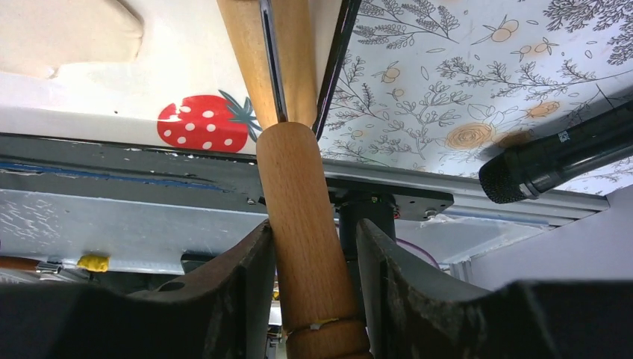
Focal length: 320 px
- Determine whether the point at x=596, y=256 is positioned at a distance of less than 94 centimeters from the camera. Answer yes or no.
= Yes.
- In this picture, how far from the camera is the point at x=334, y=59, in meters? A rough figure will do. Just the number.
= 0.19
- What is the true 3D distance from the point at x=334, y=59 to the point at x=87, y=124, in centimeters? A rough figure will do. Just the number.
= 21
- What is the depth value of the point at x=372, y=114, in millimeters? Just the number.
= 254
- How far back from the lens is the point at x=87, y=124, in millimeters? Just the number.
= 261
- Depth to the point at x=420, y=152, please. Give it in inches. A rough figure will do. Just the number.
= 12
